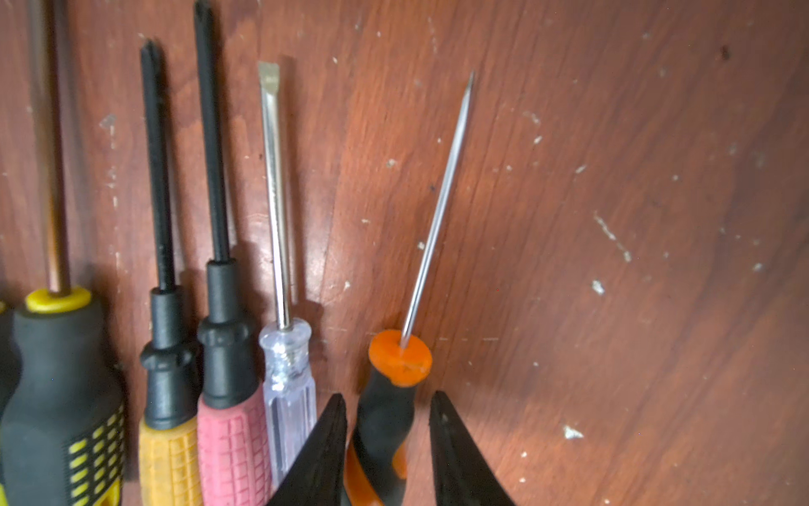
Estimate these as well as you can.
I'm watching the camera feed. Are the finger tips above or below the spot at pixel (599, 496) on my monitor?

Above.

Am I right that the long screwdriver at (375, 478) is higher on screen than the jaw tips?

No.

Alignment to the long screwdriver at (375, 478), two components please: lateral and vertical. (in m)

Left: 0.007 m; down: 0.013 m.

